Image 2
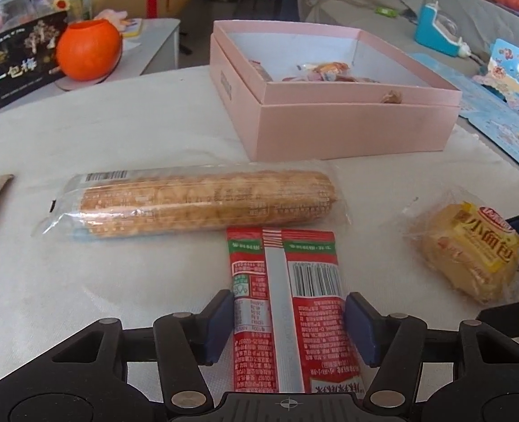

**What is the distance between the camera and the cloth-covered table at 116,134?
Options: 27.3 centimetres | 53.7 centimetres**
27.3 centimetres

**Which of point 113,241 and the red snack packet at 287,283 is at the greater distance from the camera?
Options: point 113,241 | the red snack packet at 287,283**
point 113,241

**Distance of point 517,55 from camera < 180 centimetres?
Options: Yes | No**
Yes

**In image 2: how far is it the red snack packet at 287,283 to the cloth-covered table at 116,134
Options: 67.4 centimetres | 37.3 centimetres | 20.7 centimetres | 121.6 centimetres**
20.7 centimetres

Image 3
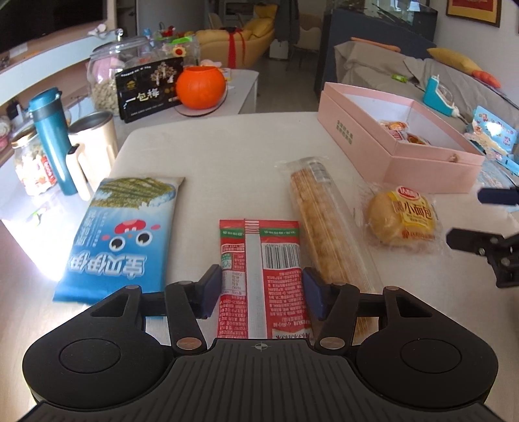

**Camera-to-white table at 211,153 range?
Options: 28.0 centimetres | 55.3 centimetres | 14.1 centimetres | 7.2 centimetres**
28.0 centimetres

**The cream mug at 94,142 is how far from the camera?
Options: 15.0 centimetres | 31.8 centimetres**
31.8 centimetres

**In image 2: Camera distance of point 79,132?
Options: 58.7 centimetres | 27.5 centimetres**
27.5 centimetres

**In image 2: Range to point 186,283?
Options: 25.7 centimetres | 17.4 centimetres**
17.4 centimetres

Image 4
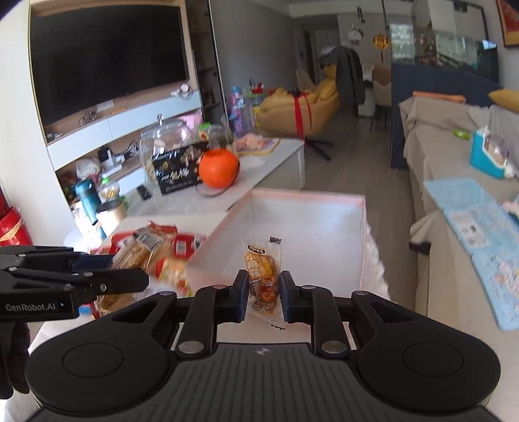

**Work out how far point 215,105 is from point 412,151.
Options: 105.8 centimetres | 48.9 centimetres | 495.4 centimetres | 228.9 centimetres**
228.9 centimetres

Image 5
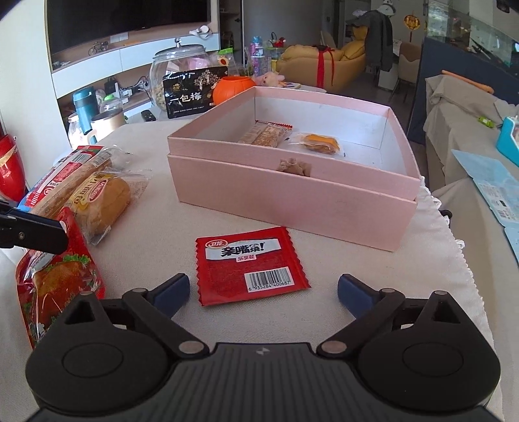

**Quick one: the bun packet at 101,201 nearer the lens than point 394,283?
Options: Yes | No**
No

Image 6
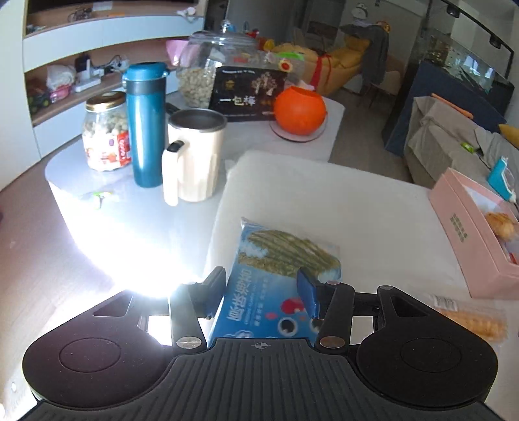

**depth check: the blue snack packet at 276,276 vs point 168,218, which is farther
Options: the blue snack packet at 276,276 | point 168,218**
point 168,218

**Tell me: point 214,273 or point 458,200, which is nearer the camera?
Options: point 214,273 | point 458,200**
point 214,273

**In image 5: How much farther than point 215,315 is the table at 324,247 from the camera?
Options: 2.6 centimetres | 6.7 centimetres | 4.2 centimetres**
4.2 centimetres

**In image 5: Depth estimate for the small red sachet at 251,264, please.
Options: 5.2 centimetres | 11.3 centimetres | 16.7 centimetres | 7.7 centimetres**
16.7 centimetres

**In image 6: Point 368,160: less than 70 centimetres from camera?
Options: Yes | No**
No

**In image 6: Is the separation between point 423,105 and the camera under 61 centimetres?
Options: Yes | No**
No

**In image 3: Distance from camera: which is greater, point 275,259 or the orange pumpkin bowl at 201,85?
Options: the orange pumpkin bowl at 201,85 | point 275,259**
the orange pumpkin bowl at 201,85

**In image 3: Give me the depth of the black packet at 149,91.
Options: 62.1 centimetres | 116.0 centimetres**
62.1 centimetres

